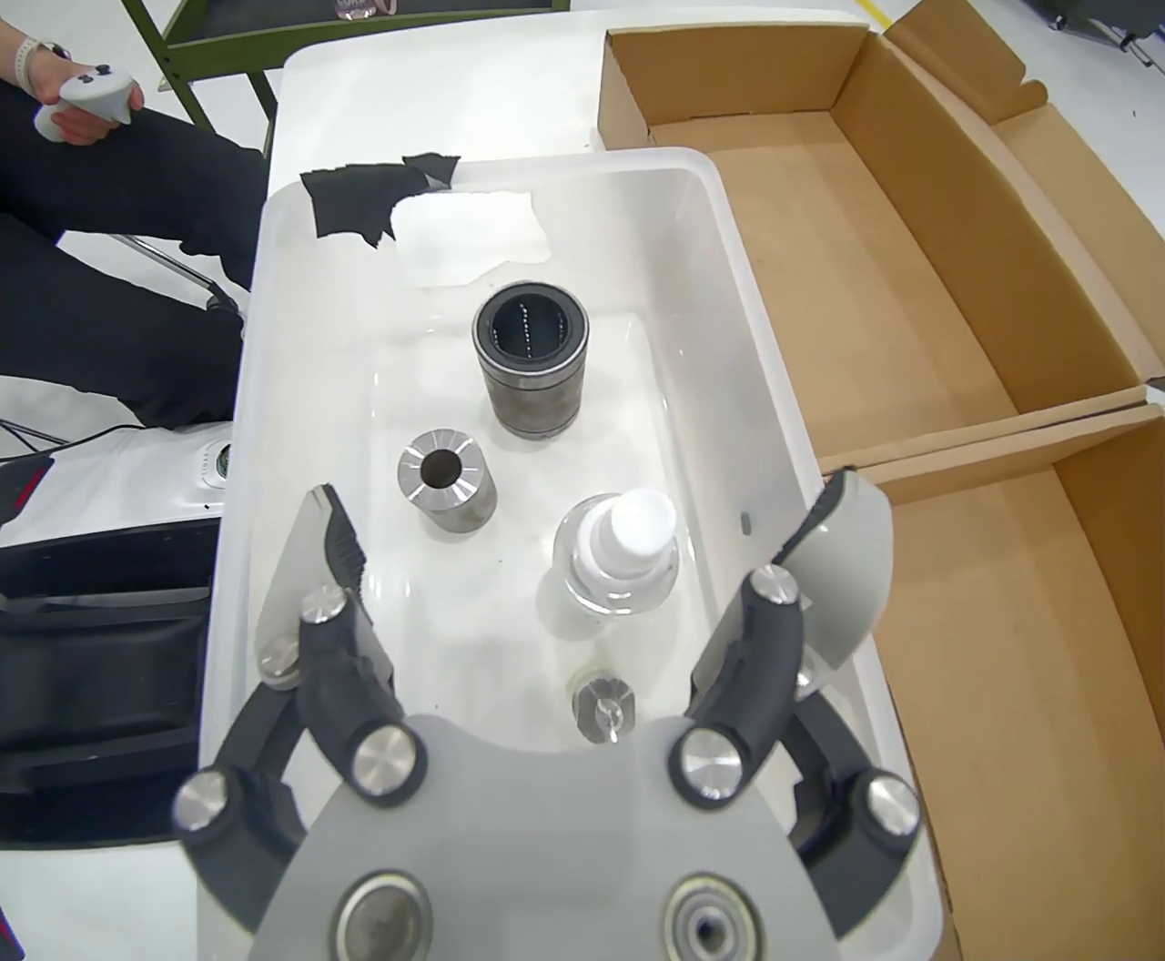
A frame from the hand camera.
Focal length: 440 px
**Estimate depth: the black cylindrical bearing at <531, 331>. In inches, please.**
I'd say 8.1 in.

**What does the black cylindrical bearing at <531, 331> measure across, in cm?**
Approximately 4.4 cm.

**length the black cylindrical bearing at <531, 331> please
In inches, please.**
Roughly 3.1 in.

